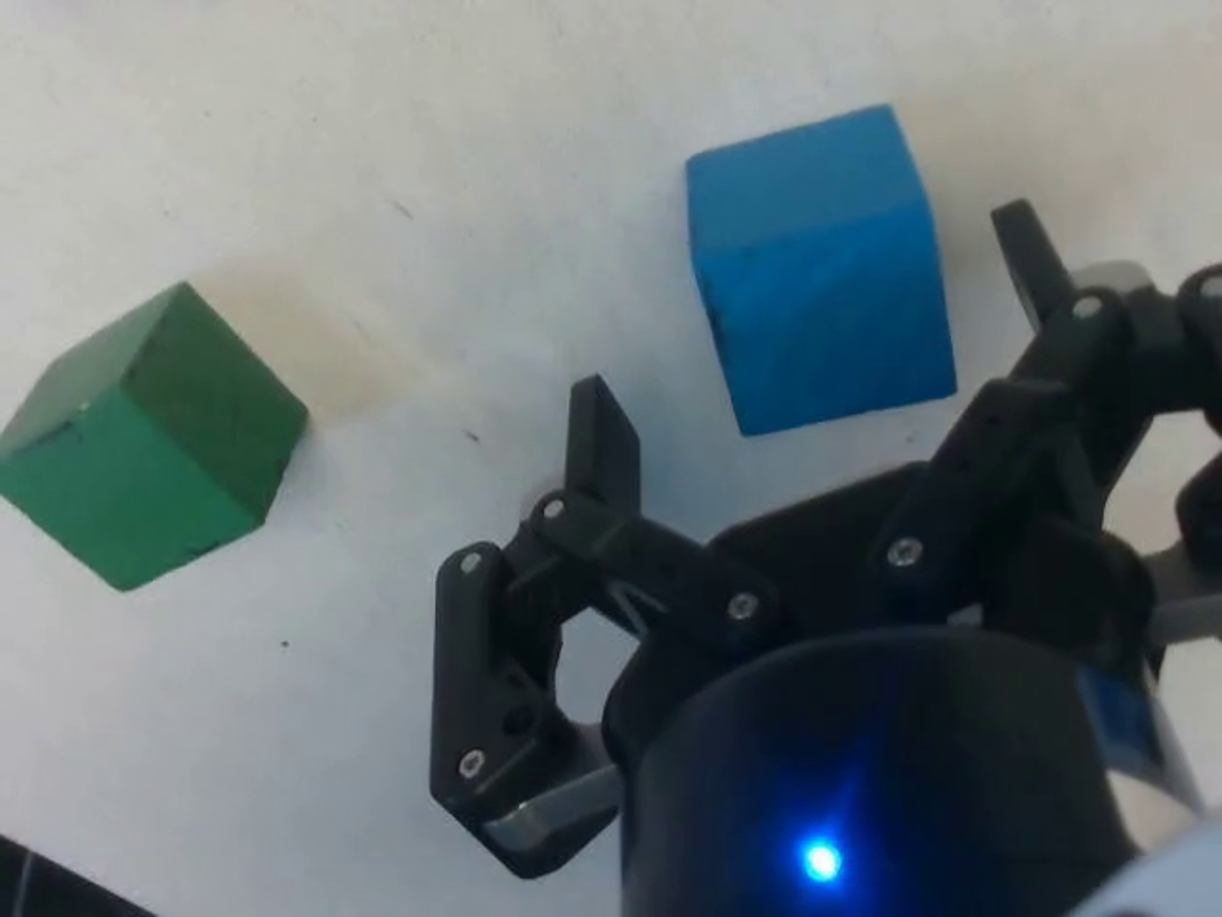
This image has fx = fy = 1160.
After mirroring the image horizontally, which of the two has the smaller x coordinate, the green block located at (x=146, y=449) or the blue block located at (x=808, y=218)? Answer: the blue block
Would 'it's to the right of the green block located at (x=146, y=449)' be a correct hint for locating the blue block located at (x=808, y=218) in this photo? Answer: yes
